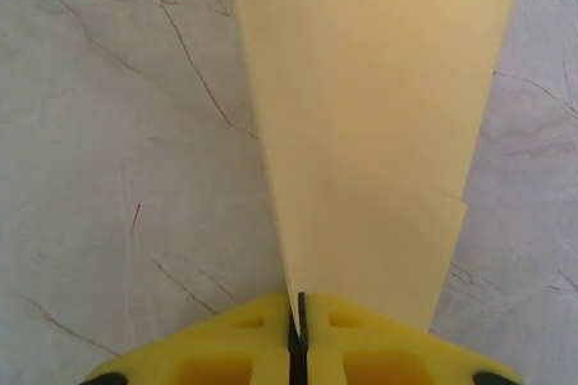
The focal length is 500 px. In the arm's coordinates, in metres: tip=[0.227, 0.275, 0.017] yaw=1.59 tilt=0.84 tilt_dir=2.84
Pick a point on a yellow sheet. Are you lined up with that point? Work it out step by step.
Yellow sheet: pixel (371, 10)
Going straight down, the gripper lands at: (285, 319)
Gap right in the image: about 0.020 m
Gap up in the image: about 0.073 m
Image right, in the arm's axes = (cos(yaw), sin(yaw)) = (cos(1.59), sin(1.59)) = (-0.019, 1.000)
Image up, in the arm's axes = (-sin(yaw), cos(yaw)) = (-1.000, -0.019)
Move = gap right * image right + gap up * image up = 0.020 * (-0.019, 1.000) + 0.073 * (-1.000, -0.019) = (-0.073, 0.019) m
Goal = tip + move = (0.227, 0.275) + (-0.073, 0.019) = (0.154, 0.294) m
Length of the move = sqrt((-0.073)^2 + 0.019^2) = 0.075 m
Lined up (within 0.02 m)? 0.075 >= 0.02, so no
